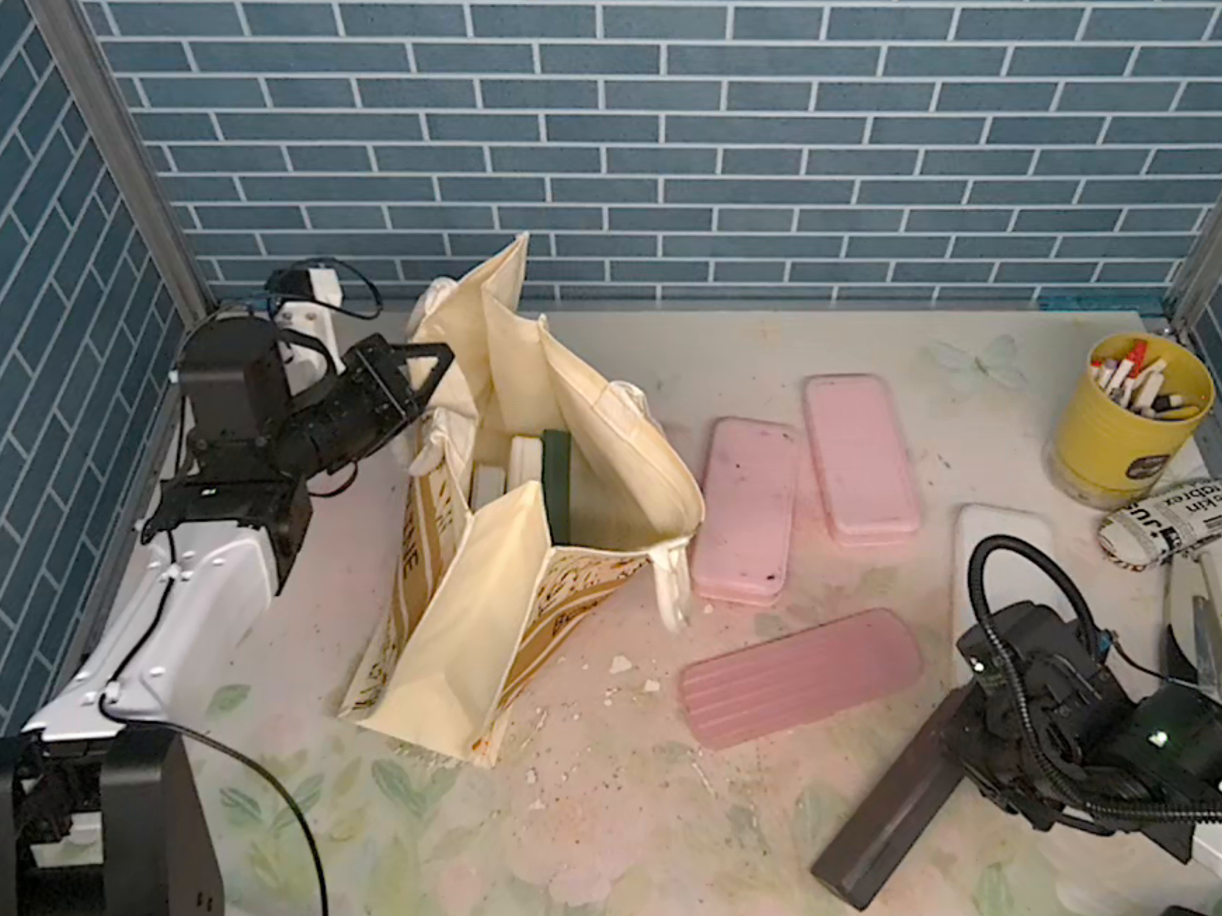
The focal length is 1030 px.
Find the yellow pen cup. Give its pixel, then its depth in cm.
(1137, 400), 101.5 cm
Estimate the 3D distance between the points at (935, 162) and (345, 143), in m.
0.630
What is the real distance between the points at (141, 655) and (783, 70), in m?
0.792
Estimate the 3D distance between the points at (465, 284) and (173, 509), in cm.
30.1
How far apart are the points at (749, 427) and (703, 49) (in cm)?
38.8
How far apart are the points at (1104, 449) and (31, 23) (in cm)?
106.9
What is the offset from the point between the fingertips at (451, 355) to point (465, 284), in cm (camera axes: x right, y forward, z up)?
1.1, 0.1, 5.8
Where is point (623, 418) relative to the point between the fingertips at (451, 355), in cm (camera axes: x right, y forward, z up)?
14.1, -2.7, -5.1
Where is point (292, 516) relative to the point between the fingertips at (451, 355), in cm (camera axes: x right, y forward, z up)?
-6.2, -18.8, -10.9
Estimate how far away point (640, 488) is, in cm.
83.2
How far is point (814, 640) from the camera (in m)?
0.958
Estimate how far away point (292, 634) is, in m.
0.961
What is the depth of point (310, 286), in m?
0.777
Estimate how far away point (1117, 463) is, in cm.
98.4
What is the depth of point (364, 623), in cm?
96.7
